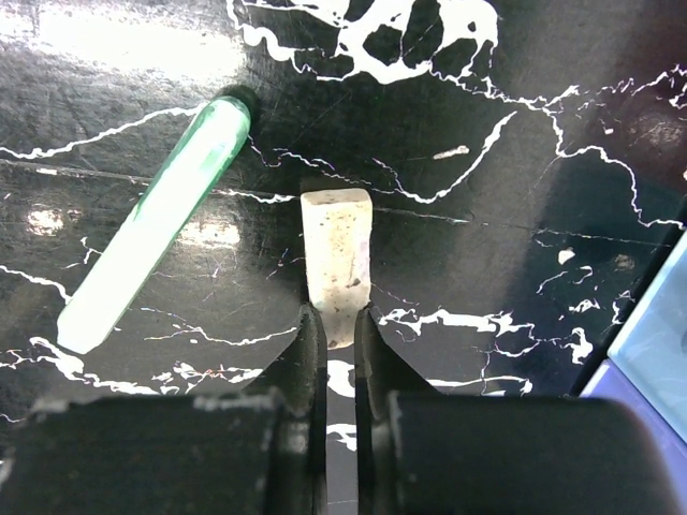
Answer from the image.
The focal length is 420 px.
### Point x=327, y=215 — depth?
About 12.3 cm.

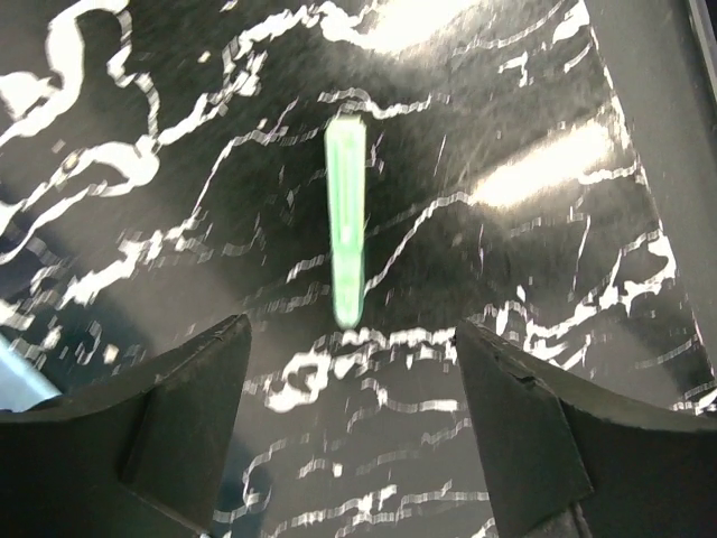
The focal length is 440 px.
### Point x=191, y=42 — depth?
About 16.4 cm.

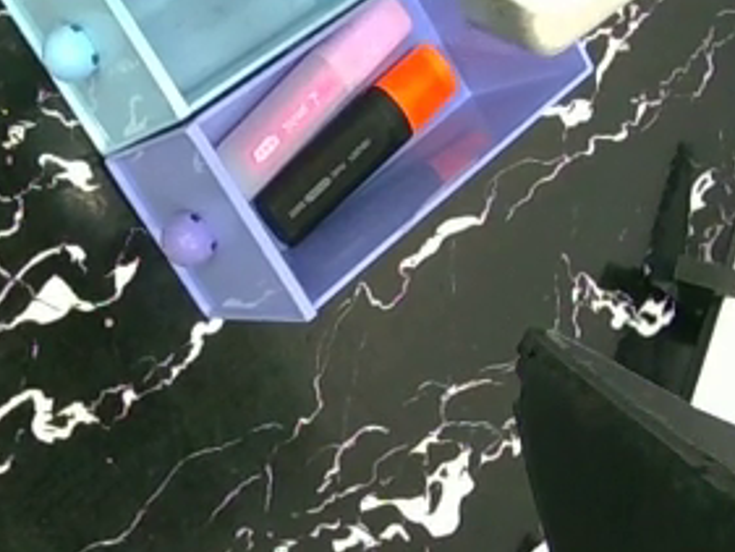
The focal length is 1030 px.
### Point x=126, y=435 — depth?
About 37.4 cm.

